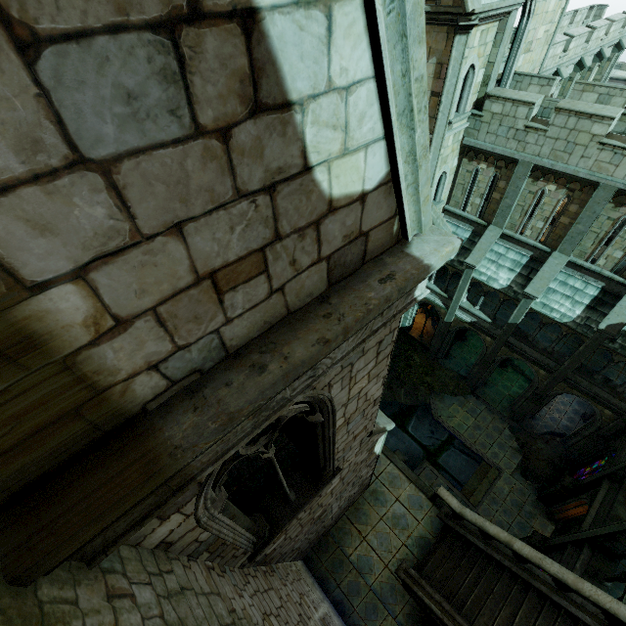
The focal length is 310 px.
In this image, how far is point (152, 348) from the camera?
1.68m

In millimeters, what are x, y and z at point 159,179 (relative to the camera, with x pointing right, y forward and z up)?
(-614, 1256, 536)

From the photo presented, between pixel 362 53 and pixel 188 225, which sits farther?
pixel 362 53

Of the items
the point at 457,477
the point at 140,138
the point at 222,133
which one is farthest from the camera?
the point at 457,477

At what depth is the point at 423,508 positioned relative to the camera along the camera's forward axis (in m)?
12.4

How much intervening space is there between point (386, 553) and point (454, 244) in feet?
42.5

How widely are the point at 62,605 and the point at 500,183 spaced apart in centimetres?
1904

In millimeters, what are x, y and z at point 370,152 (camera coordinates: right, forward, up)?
(362, 1980, 1018)

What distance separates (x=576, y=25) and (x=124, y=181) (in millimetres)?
38228

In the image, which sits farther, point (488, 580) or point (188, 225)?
point (488, 580)

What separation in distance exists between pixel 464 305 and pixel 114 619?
2035 cm

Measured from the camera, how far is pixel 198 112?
1.21 meters

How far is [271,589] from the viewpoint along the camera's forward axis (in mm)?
6582

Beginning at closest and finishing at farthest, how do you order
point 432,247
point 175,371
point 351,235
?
point 175,371, point 351,235, point 432,247

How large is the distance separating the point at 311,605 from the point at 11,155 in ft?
36.5

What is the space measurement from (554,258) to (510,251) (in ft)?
6.66

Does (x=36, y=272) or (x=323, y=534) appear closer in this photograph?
(x=36, y=272)

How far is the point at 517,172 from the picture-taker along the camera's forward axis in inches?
565

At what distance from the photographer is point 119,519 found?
6.53 ft

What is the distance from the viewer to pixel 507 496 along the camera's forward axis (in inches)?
706

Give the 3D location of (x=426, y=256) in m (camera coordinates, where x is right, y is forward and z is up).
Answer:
(1.01, 2.77, 0.50)

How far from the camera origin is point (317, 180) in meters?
1.82

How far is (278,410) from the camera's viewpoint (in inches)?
103
